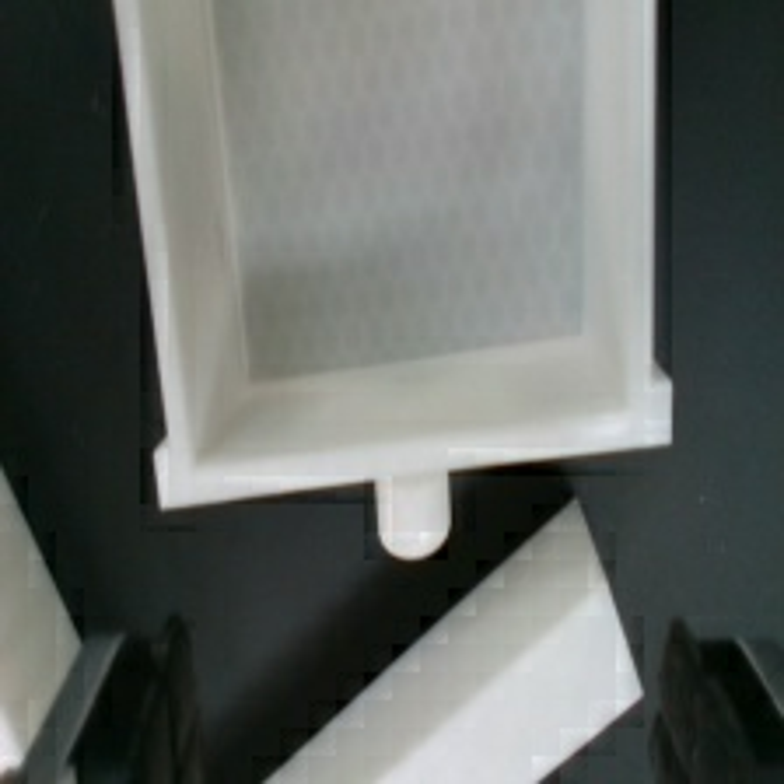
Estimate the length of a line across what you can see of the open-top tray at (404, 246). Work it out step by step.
True size ≈ 10.5 cm
Edge pixels: (148, 284), (652, 265)
Apparent size = √((652 − 148)² + (284 − 265)²) = 504 px
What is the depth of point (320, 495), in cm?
16.8
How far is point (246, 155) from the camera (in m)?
0.153
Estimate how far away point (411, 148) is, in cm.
15.2
